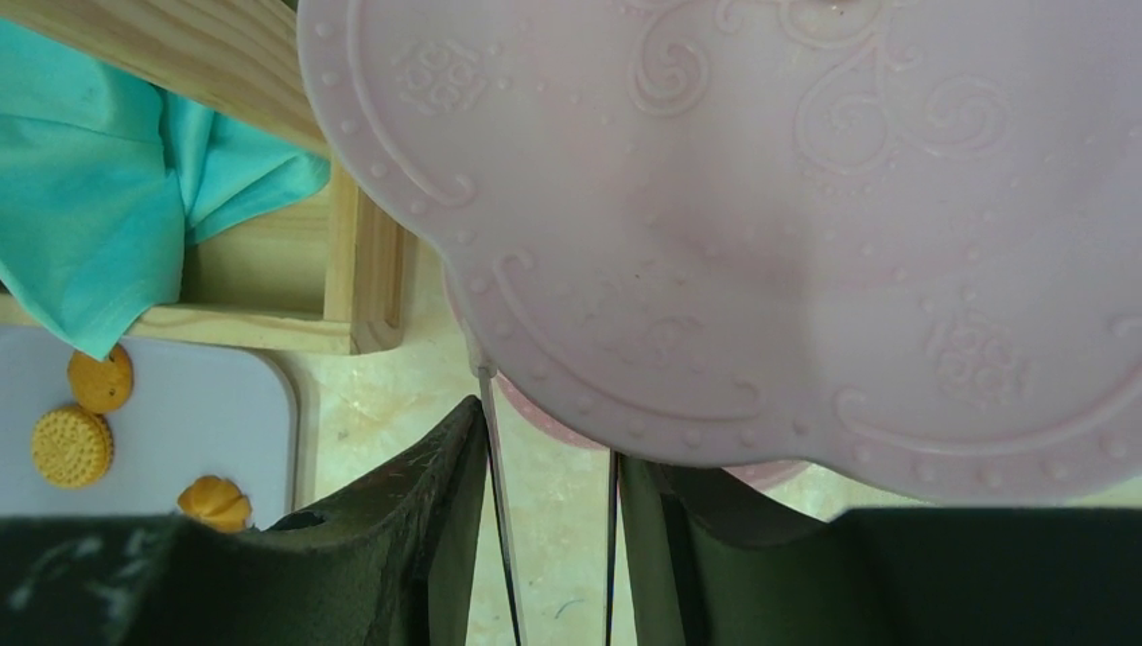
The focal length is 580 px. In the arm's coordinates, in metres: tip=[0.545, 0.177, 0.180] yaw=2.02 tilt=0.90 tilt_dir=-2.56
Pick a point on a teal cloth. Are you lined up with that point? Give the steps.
Teal cloth: at (136, 171)
Where the gripper would land if lowered straight down: (610, 372)
Offset right in the picture ≈ -0.235 m
Offset up in the picture ≈ 0.100 m
Picture right, in the arm's axes = (cos(yaw), sin(yaw)) = (cos(2.02), sin(2.02)) = (-0.434, 0.901)
Picture up, in the arm's axes = (-sin(yaw), cos(yaw)) = (-0.901, -0.434)
Move = offset right × picture right + offset up × picture up = -0.235 × (-0.434, 0.901) + 0.100 × (-0.901, -0.434) = (0.012, -0.255) m
New position = tip + move = (0.545, 0.177) + (0.012, -0.255) = (0.557, -0.078) m
Length of the move = √(0.012² + (-0.255)²) = 0.255 m
Lined up (within 0.02 m)? 0.255 ≥ 0.02, so no
